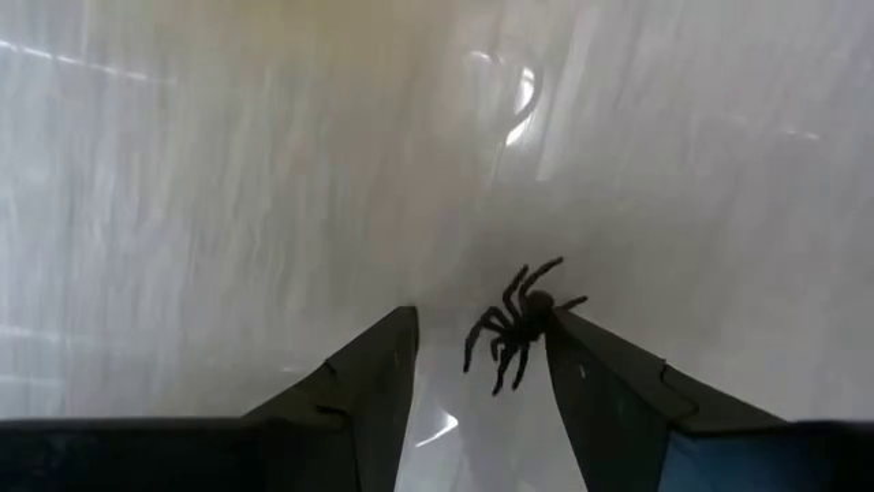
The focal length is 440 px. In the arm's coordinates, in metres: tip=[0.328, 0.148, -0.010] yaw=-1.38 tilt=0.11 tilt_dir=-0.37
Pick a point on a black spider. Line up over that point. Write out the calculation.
Black spider: pixel (519, 328)
Spot straight below the gripper: (481, 327)
Gap right in the image ≈ 0.009 m
Gap up in the image ≈ 0.000 m
Image right, in the arm's axes = (cos(yaw), sin(yaw)) = (cos(-1.38), sin(-1.38)) = (0.190, -0.982)
Image up, in the arm's axes = (-sin(yaw), cos(yaw)) = (0.982, 0.190)
Move = gap right × image right + gap up × image up = 0.009 × (0.190, -0.982) + 0.000 × (0.982, 0.190) = (0.002, -0.009) m
New position = tip + move = (0.328, 0.148) + (0.002, -0.009) = (0.330, 0.139) m
Distance to move = √(0.002² + (-0.009)²) = 0.009 m
Lined up to begin with (within 0.02 m)? 0.009 < 0.02, so yes
